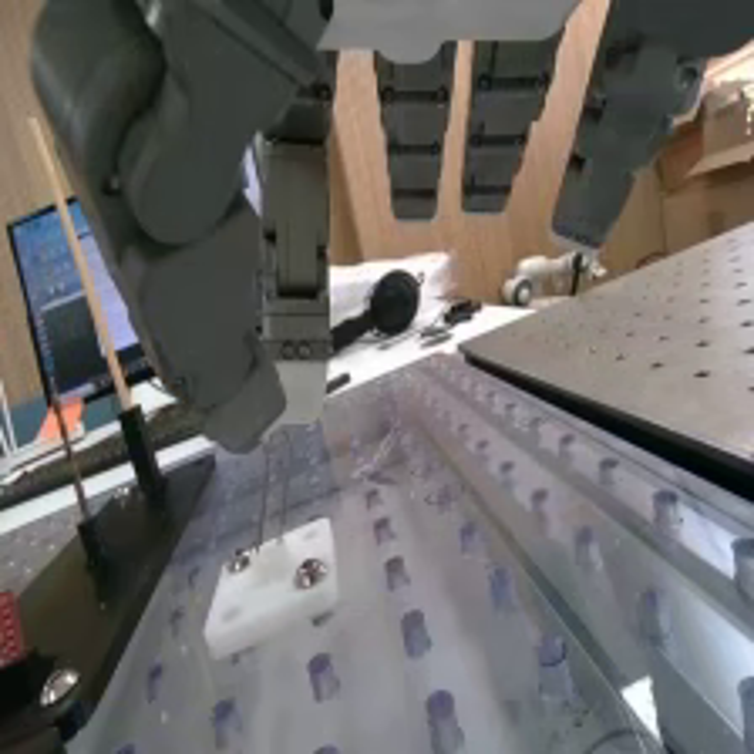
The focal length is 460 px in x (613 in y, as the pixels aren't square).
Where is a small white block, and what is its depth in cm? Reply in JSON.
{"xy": [270, 594], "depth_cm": 13.8}
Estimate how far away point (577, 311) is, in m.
0.354
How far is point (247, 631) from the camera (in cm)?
13.1
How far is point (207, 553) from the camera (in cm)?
19.5
